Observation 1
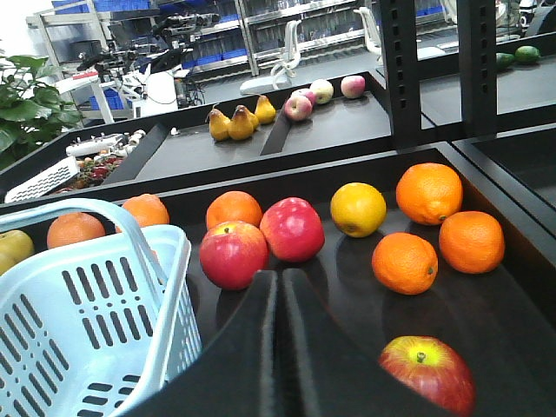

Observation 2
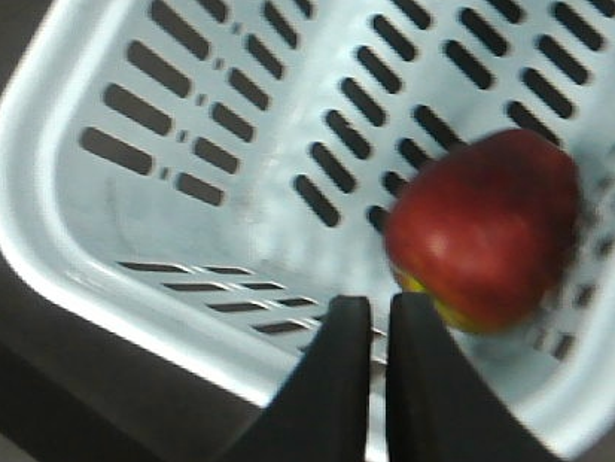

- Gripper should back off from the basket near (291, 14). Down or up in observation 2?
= down
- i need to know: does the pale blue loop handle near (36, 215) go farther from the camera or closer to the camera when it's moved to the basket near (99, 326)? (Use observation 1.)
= farther
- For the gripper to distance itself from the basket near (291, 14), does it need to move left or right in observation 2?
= right
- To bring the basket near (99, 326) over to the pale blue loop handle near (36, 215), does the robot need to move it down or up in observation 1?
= up
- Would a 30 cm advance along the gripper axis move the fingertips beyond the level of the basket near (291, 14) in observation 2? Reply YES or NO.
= YES
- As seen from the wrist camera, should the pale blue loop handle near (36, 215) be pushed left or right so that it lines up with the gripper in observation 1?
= right
